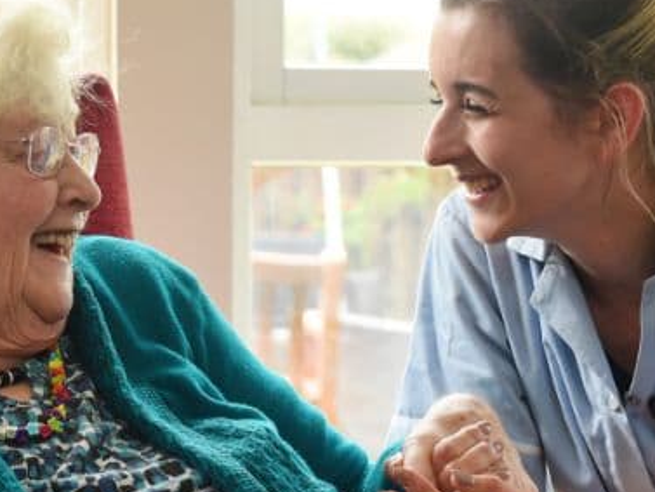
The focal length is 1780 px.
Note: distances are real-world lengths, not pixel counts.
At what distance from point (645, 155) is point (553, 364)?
0.25 metres

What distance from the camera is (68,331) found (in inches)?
68.7

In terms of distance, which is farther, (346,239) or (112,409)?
(346,239)

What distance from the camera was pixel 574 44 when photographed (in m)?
1.83

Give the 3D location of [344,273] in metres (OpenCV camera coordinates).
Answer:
(0.03, 0.04, 2.68)

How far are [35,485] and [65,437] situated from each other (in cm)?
8

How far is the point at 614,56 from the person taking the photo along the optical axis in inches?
72.2

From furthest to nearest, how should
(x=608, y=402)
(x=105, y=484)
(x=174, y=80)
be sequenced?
1. (x=174, y=80)
2. (x=608, y=402)
3. (x=105, y=484)

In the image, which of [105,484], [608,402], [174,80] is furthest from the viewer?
[174,80]

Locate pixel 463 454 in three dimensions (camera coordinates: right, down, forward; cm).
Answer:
(13, 20, 172)

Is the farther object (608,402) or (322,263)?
(322,263)

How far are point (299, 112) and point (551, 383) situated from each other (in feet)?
2.37

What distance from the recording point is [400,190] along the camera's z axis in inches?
105

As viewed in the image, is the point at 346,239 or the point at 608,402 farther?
the point at 346,239

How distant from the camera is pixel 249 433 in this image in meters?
1.74

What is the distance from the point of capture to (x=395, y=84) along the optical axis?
8.43 ft

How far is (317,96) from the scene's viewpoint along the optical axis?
8.38ft

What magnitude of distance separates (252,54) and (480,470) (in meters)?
0.98

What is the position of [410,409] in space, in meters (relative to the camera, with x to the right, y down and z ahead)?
(0.09, 0.18, 2.00)

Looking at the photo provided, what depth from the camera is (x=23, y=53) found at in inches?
65.0

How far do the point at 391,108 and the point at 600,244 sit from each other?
0.71 metres

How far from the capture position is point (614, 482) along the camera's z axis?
1.92 meters

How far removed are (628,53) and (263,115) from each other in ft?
2.59
